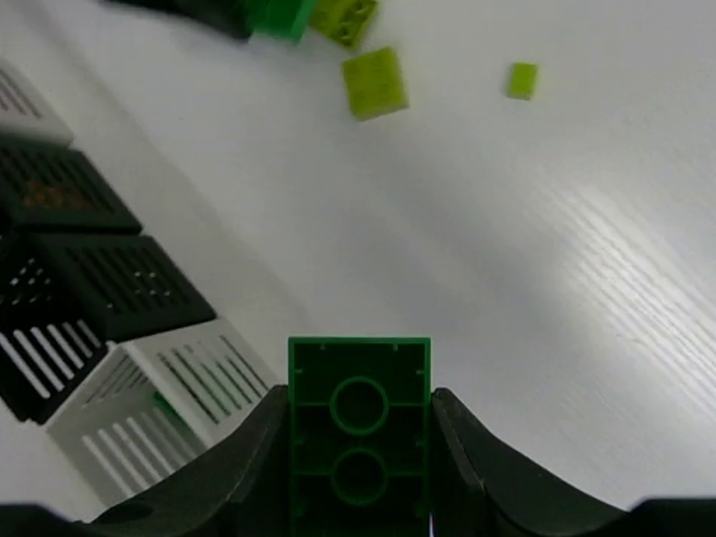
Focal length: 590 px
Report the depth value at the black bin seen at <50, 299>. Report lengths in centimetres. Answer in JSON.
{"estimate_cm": 38.6}
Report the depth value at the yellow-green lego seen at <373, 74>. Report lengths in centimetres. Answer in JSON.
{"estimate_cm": 33.4}
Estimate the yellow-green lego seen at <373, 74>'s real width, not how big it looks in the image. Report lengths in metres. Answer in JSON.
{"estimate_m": 0.032}
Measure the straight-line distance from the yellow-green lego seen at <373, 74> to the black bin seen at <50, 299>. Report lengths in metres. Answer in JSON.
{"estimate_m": 0.253}
